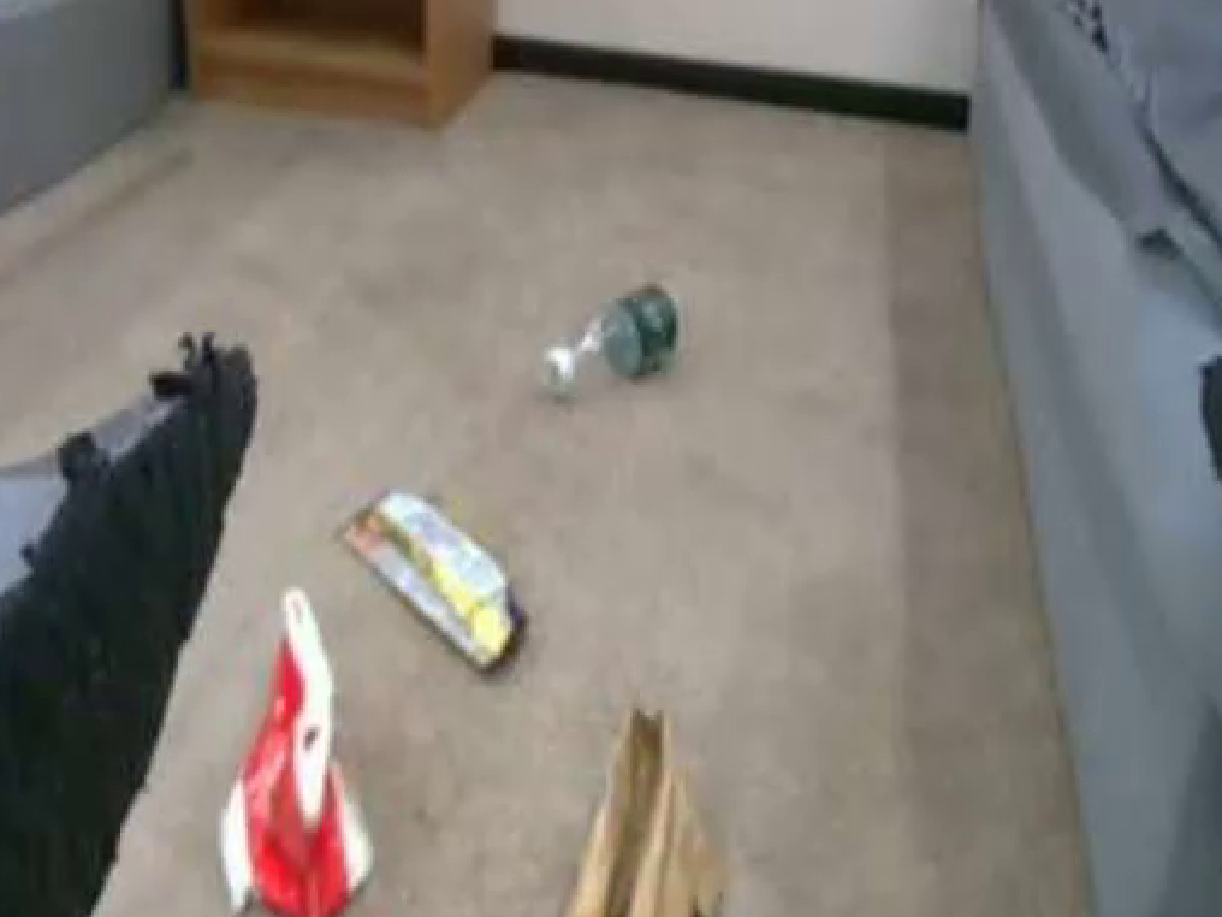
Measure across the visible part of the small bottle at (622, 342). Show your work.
Real size ≈ 15.2 cm
Edge pixels: (544, 382), (677, 315)
Size in the image = √((677 − 544)² + (382 − 315)²) = 149 px
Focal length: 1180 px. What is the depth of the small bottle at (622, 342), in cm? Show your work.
Depth = focal length × real size ÷ size in the image = 1180 × 15.2 ÷ 149 = 120.4 cm
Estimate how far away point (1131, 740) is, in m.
0.668
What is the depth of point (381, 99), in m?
1.789
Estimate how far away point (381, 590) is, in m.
0.914
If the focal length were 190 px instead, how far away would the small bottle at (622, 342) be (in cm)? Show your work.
Depth = focal length × real size ÷ size in the image = 190 × 15.2 ÷ 149 = 19.4 cm
